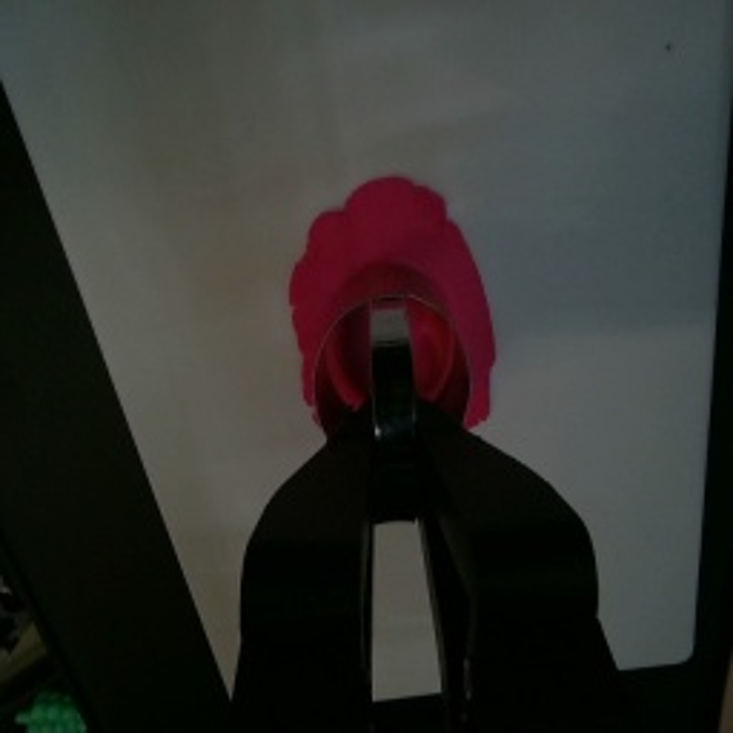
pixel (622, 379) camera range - 20.0cm
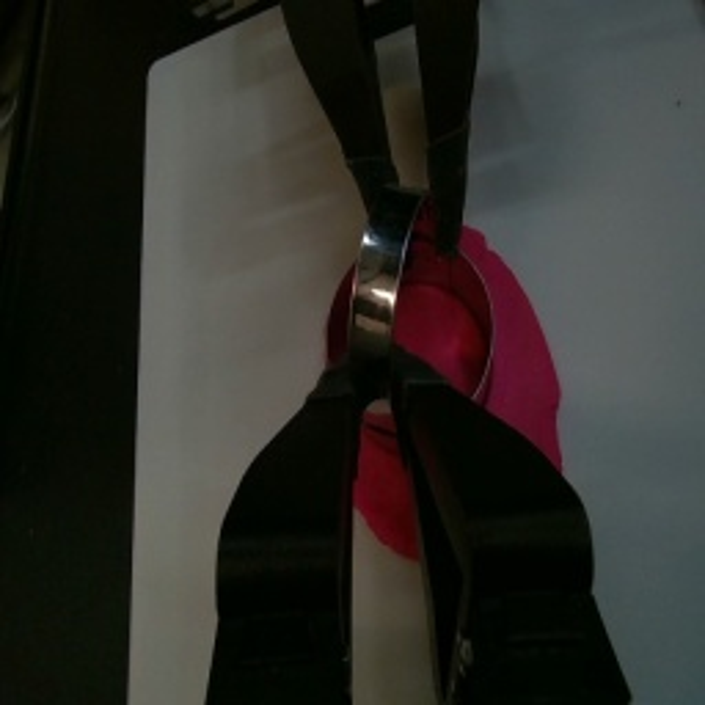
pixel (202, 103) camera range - 27.3cm
